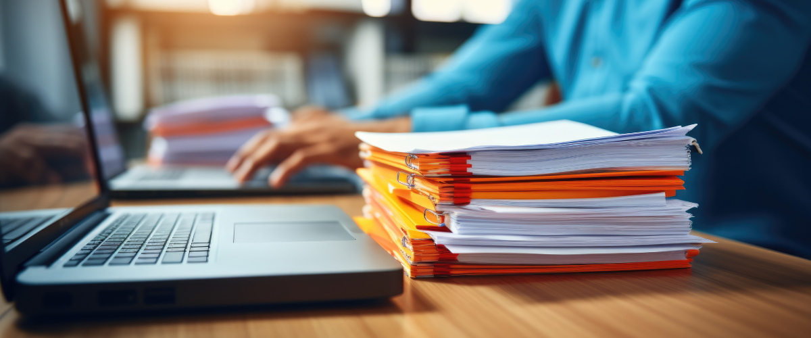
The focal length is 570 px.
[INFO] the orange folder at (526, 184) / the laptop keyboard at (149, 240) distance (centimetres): 30
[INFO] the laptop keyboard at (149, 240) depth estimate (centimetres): 45
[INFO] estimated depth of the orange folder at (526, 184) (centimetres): 46
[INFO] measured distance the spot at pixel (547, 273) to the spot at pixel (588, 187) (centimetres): 8
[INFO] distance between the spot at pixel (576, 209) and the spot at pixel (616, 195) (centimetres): 4
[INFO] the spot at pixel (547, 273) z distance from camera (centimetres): 47
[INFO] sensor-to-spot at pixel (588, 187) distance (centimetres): 47
